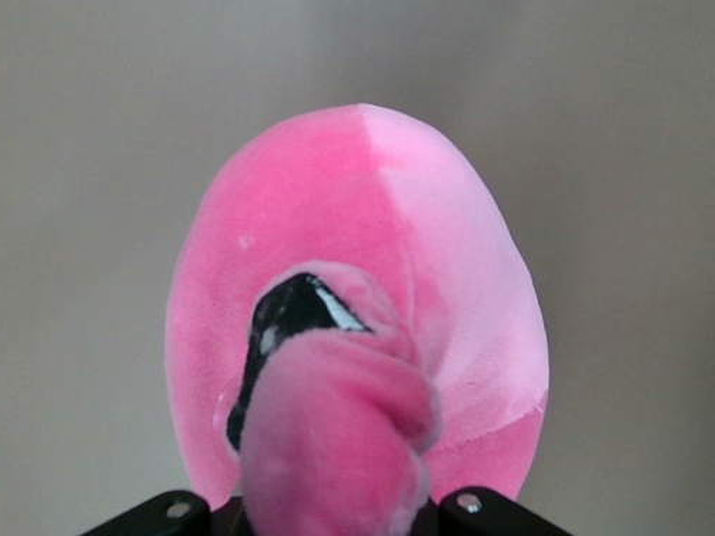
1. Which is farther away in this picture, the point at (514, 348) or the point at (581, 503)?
The point at (581, 503).
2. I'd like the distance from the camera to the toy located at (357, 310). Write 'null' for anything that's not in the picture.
Approx. 138 millimetres.
